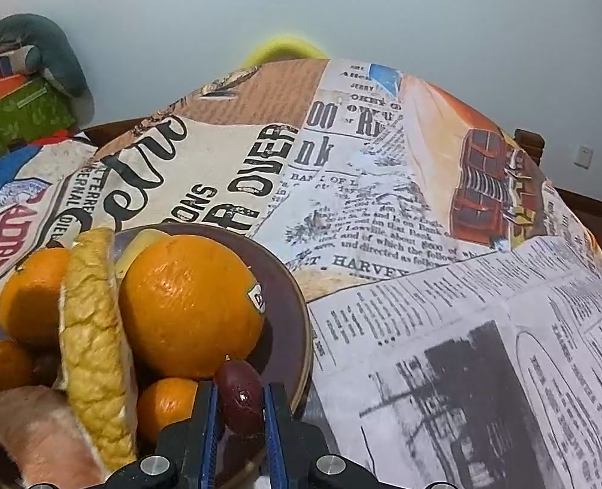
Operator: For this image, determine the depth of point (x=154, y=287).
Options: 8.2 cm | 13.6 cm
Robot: 13.6 cm
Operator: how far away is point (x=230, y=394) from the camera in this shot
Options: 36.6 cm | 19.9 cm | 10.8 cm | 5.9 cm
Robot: 10.8 cm
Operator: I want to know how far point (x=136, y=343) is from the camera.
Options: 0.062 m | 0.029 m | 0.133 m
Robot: 0.133 m
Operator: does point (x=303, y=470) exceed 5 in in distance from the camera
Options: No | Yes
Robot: No
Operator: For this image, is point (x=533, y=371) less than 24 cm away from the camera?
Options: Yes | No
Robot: Yes
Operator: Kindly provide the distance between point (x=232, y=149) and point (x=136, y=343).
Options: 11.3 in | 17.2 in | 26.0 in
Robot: 11.3 in
